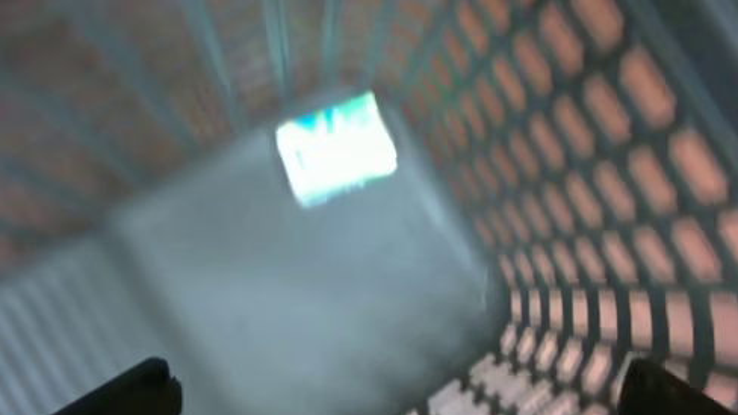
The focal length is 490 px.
Pixel [159, 120] and the basket @ [617, 168] differ in depth, and the closer of them is the basket @ [617, 168].
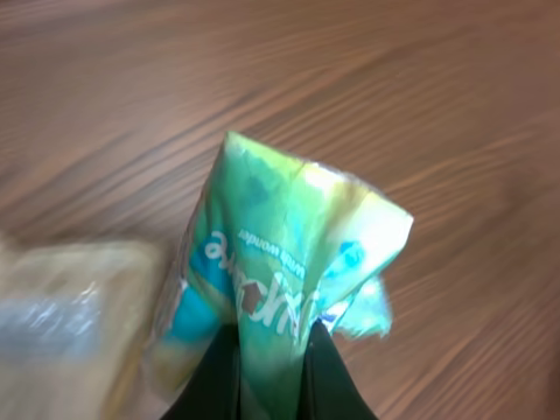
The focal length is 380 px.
The packet @ [278, 252] and pixel [529, 152] differ in depth, and the closer of them is the packet @ [278, 252].
